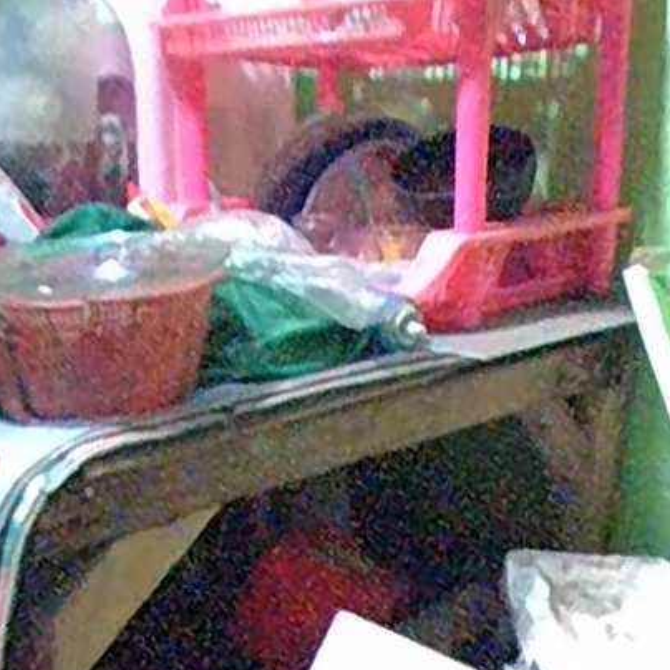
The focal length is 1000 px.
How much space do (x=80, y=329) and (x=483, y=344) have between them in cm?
41.0

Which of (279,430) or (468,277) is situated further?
(468,277)

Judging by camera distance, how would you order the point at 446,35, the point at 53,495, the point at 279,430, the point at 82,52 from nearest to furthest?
1. the point at 53,495
2. the point at 279,430
3. the point at 446,35
4. the point at 82,52

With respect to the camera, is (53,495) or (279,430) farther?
(279,430)

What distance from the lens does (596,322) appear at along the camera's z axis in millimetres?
1051

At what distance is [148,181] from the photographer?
1.153 meters

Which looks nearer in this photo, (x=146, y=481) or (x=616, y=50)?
(x=146, y=481)

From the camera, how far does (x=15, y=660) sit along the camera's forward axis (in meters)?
0.674

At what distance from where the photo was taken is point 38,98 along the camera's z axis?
1133 millimetres

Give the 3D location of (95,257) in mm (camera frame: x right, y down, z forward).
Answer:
(-194, -63, 802)

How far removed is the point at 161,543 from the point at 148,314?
0.181 meters

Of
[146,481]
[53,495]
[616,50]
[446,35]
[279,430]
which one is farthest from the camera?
[616,50]

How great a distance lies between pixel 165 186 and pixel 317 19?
0.945ft

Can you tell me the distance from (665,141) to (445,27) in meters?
0.295

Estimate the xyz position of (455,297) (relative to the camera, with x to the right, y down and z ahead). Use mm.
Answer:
(111, -34, 926)

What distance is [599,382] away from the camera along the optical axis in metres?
1.073

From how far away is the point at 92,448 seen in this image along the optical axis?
0.644m

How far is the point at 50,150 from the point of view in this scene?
45.82 inches

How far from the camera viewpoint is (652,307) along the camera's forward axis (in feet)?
3.157

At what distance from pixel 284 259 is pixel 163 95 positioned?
468 millimetres

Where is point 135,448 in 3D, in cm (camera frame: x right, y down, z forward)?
(-13.5, 7.7, 67.0)

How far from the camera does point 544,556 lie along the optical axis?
1022 mm

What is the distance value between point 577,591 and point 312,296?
456mm
